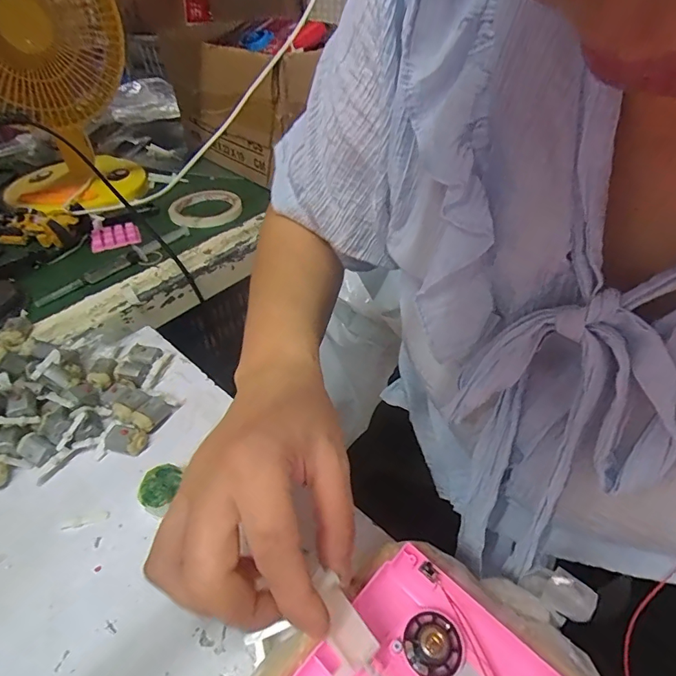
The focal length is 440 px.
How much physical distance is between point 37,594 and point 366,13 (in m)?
0.395

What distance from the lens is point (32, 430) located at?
34.4 centimetres

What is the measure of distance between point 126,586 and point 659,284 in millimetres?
329

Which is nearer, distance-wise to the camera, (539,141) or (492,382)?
(539,141)

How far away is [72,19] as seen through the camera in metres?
0.523

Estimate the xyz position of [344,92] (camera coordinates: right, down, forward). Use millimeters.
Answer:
(4, -154, 274)

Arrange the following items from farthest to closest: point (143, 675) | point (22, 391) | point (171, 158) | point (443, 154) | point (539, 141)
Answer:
point (171, 158) → point (22, 391) → point (143, 675) → point (443, 154) → point (539, 141)

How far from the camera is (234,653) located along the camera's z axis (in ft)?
0.810

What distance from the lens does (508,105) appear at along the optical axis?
7.42 inches

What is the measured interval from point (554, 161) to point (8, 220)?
673 mm

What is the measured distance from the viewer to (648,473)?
20.1 cm

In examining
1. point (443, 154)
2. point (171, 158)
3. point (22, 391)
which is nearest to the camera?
point (443, 154)

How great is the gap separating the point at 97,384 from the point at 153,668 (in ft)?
0.725

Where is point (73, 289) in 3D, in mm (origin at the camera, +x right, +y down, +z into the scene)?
(-298, -54, 493)

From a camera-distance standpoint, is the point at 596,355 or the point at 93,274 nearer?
the point at 596,355

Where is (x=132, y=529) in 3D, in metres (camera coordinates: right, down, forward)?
(-0.141, 0.132, 0.300)

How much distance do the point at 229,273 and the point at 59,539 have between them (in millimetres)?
336

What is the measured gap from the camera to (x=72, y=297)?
1.623 feet

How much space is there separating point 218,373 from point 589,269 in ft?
2.968

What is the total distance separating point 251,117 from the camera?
1.879 ft

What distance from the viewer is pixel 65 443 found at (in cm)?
33.0

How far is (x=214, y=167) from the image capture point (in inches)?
27.78
